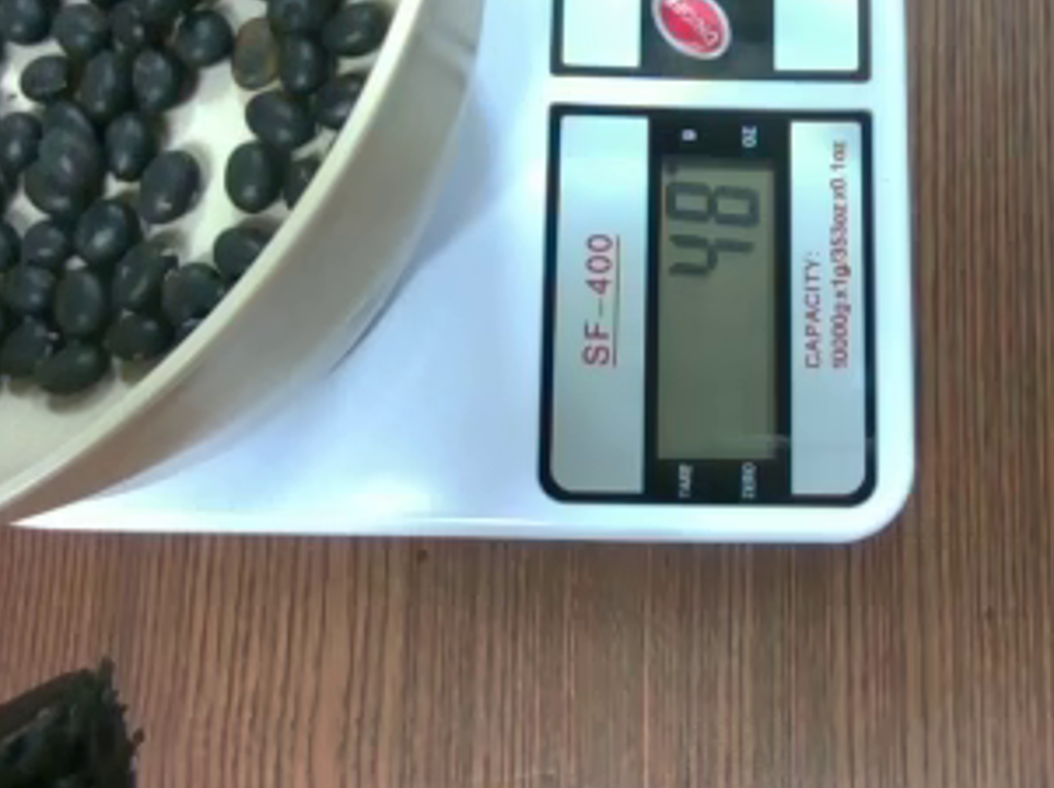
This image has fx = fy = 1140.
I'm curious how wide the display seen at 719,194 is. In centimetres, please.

2.0 centimetres

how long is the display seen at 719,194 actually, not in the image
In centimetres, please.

5.2 centimetres

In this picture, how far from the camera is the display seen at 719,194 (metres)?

0.196 metres

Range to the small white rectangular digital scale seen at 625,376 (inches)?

7.5 inches

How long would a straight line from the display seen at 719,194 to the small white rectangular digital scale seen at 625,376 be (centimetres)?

3.5 centimetres

